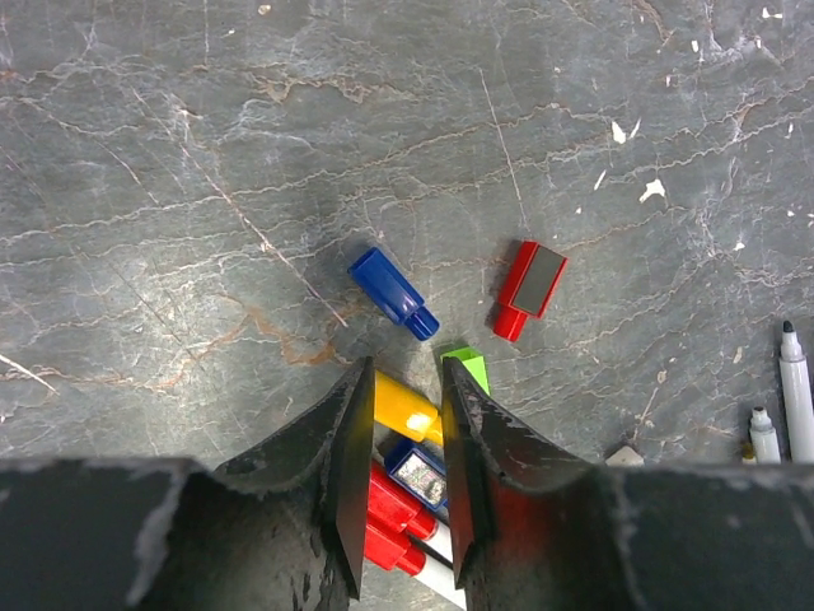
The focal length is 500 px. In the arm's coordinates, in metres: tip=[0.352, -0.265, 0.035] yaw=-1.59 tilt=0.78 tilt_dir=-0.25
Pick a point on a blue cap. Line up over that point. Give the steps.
Blue cap: pixel (374, 273)
Where the gripper would land: (394, 353)
Offset right in the picture ≈ -0.008 m
Offset up in the picture ≈ 0.029 m
Picture right, in the arm's axes = (cos(yaw), sin(yaw)) = (cos(-1.59), sin(-1.59)) = (-0.019, -1.000)
Picture up, in the arm's axes = (-sin(yaw), cos(yaw)) = (1.000, -0.019)
Move = offset right × picture right + offset up × picture up = -0.008 × (-0.019, -1.000) + 0.029 × (1.000, -0.019) = (0.029, 0.007) m
Target = tip + move = (0.352, -0.265) + (0.029, 0.007) = (0.381, -0.258) m
Distance to move = √(0.029² + 0.007²) = 0.030 m
Lined up to begin with (within 0.02 m)? 0.030 ≥ 0.02, so no
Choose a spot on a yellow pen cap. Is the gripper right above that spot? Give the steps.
Yellow pen cap: pixel (402, 410)
Where the gripper would land: (394, 353)
Offset right in the picture ≈ 0.001 m
Offset up in the picture ≈ -0.016 m
Picture right, in the arm's axes = (cos(yaw), sin(yaw)) = (cos(-1.59), sin(-1.59)) = (-0.019, -1.000)
Picture up, in the arm's axes = (-sin(yaw), cos(yaw)) = (1.000, -0.019)
Move = offset right × picture right + offset up × picture up = 0.001 × (-0.019, -1.000) + (-0.016) × (1.000, -0.019) = (-0.016, -0.001) m
Target = tip + move = (0.352, -0.265) + (-0.016, -0.001) = (0.336, -0.266) m
Distance to move = √((-0.016)² + (-0.001)²) = 0.016 m
Lined up (within 0.02 m)? 0.016 < 0.02, so yes
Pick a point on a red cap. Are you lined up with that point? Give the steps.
Red cap: pixel (391, 503)
Where the gripper would land: (394, 353)
Offset right in the picture ≈ -0.003 m
Offset up in the picture ≈ -0.048 m
Picture right, in the arm's axes = (cos(yaw), sin(yaw)) = (cos(-1.59), sin(-1.59)) = (-0.019, -1.000)
Picture up, in the arm's axes = (-sin(yaw), cos(yaw)) = (1.000, -0.019)
Move = offset right × picture right + offset up × picture up = -0.003 × (-0.019, -1.000) + (-0.048) × (1.000, -0.019) = (-0.048, 0.004) m
Target = tip + move = (0.352, -0.265) + (-0.048, 0.004) = (0.304, -0.261) m
Distance to move = √((-0.048)² + 0.004²) = 0.048 m
Lined up (within 0.02 m)? 0.048 ≥ 0.02, so no
